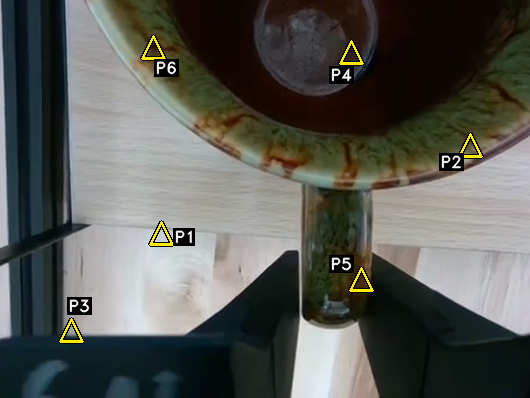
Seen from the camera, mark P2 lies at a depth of 6 cm.
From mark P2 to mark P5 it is 4 cm.
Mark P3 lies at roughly 24 cm from the camera.
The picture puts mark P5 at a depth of 8 cm.
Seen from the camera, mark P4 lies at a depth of 14 cm.
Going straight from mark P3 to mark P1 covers 9 cm.
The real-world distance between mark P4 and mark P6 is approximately 10 cm.
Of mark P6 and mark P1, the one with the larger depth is mark P1.
